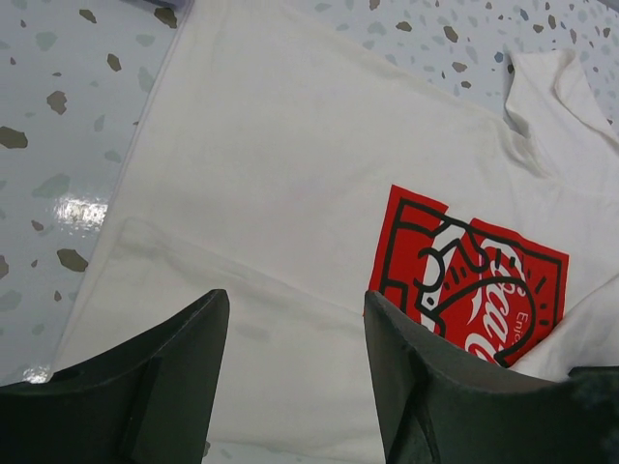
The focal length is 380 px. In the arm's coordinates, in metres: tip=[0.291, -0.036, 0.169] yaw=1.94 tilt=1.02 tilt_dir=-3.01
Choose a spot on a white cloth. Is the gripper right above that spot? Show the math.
White cloth: at (280, 132)
Where the gripper would land: (232, 291)
Gap right in the image ≈ 0.038 m
Gap up in the image ≈ 0.135 m
Image right, in the arm's axes = (cos(yaw), sin(yaw)) = (cos(1.94), sin(1.94)) = (-0.361, 0.933)
Image up, in the arm's axes = (-sin(yaw), cos(yaw)) = (-0.933, -0.361)
Move = gap right · image right + gap up · image up = 0.038 · (-0.361, 0.933) + 0.135 · (-0.933, -0.361) = (-0.140, -0.013) m
Target = tip + move = (0.291, -0.036) + (-0.140, -0.013) = (0.151, -0.049) m
Length of the move = √((-0.140)² + (-0.013)²) = 0.141 m
Lined up (within 0.02 m)? 0.141 ≥ 0.02, so no
